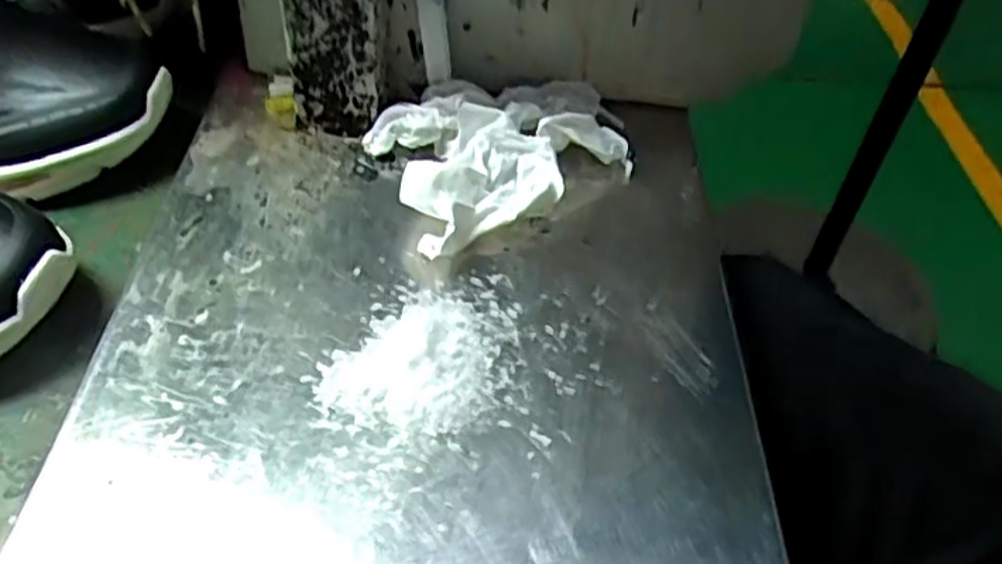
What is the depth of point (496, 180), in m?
0.356
